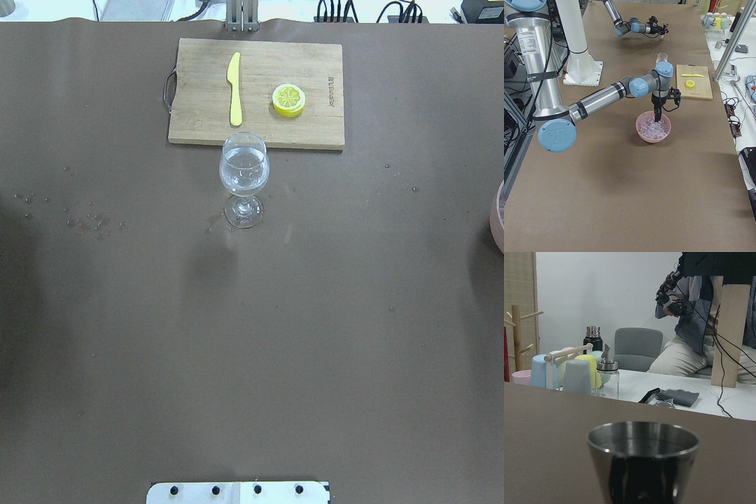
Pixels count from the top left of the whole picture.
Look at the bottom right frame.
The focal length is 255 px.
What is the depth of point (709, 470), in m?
0.309
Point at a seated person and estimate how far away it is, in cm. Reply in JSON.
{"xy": [694, 329], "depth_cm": 137.8}
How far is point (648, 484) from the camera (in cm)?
19.5
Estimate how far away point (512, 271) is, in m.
1.629
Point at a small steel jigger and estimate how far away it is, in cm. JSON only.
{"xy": [643, 461], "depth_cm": 19.2}
